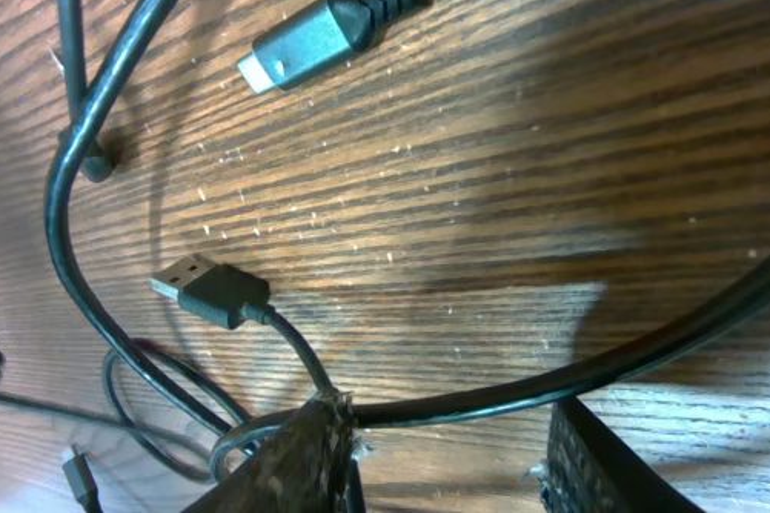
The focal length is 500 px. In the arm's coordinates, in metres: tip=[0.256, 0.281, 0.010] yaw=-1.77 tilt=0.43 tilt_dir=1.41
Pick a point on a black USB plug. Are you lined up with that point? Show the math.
Black USB plug: at (335, 28)
Spot straight below the gripper: (475, 384)
Offset right in the picture: about -0.029 m
Offset up in the picture: about 0.067 m
Picture right, in the arm's axes = (cos(yaw), sin(yaw)) = (cos(-1.77), sin(-1.77)) = (-0.198, -0.980)
Picture up, in the arm's axes = (-sin(yaw), cos(yaw)) = (0.980, -0.198)
Move = offset right * picture right + offset up * picture up = -0.029 * (-0.198, -0.980) + 0.067 * (0.980, -0.198) = (0.071, 0.015) m
Goal = tip + move = (0.256, 0.281) + (0.071, 0.015) = (0.327, 0.296) m
Distance to move = sqrt(0.071^2 + 0.015^2) = 0.073 m
Lined up (within 0.02 m)? 0.073 >= 0.02, so no
